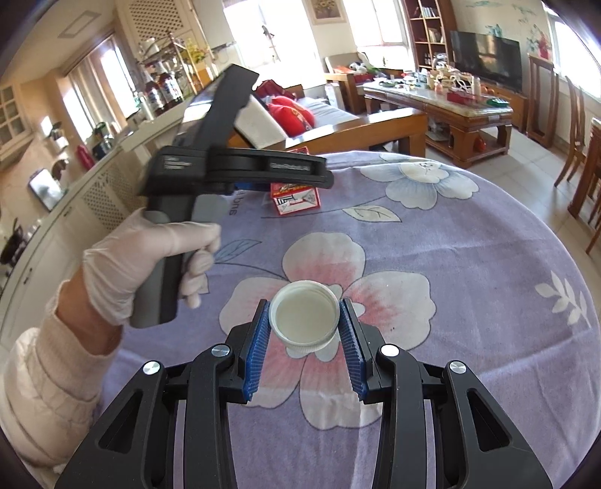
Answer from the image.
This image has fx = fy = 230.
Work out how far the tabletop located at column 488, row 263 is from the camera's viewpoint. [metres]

0.144 m

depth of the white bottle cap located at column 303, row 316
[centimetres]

11.3 cm

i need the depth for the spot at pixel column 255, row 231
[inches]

9.9 in

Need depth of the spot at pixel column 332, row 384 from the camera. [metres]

0.131 m

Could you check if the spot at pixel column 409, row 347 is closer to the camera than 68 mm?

Nope

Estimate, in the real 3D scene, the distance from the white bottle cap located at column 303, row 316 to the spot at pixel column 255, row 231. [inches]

6.3 in

